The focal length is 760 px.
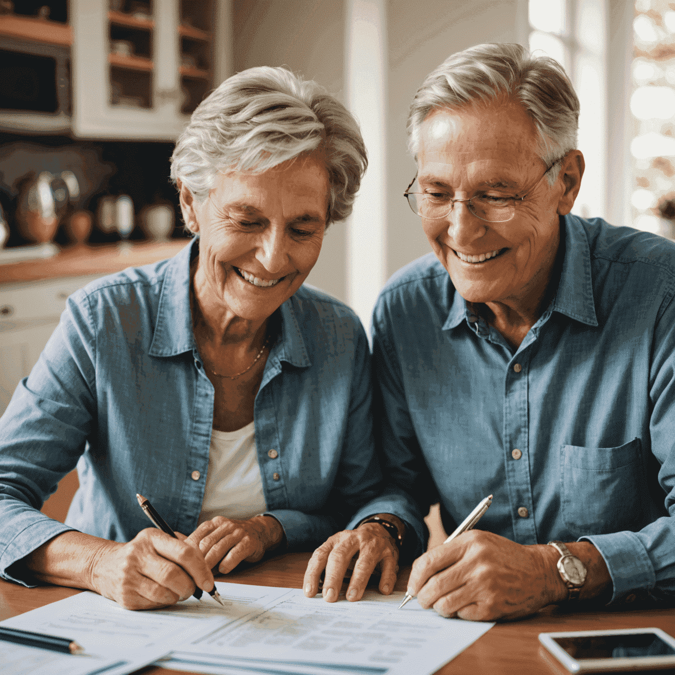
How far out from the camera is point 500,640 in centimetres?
90

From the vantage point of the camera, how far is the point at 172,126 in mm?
4594

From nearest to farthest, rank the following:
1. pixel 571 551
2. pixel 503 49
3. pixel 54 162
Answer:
1. pixel 571 551
2. pixel 503 49
3. pixel 54 162

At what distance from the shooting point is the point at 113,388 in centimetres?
128

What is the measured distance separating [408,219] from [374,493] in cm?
305

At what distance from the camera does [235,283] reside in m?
1.33

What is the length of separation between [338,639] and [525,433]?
0.58 metres

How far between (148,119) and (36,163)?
689mm

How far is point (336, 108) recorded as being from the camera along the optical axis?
131cm

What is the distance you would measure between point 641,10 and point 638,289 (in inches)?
259

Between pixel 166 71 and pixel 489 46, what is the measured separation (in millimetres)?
3609

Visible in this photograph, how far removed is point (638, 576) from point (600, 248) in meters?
0.61

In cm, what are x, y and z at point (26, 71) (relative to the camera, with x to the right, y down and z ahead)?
(-147, -125, 358)

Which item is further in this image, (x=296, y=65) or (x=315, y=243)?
(x=296, y=65)

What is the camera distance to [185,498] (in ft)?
4.27

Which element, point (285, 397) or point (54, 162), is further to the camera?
point (54, 162)

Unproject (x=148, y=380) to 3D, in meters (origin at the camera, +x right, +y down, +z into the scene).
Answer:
(-0.32, 0.07, 1.31)

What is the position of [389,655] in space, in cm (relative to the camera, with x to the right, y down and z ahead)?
(6, 36, 85)

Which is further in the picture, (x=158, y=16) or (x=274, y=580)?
(x=158, y=16)

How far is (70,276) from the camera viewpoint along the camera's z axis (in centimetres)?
371

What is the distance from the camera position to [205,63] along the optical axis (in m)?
4.82

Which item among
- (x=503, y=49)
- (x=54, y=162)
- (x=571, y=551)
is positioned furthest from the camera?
(x=54, y=162)

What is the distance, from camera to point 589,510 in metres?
1.29
